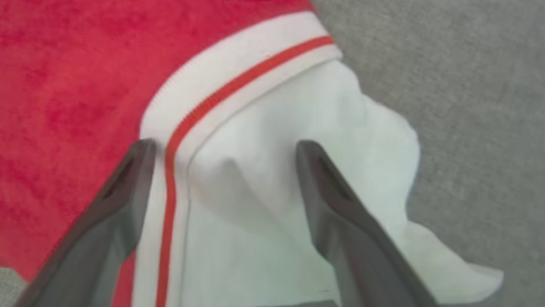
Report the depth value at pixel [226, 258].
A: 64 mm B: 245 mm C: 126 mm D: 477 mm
C
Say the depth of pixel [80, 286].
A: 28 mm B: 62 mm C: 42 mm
B
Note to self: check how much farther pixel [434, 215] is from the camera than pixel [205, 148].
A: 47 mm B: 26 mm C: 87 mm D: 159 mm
A
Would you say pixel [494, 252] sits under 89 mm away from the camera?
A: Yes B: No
B
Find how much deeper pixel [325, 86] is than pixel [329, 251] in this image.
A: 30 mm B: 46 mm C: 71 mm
A
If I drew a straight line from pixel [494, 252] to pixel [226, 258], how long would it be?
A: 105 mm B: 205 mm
A
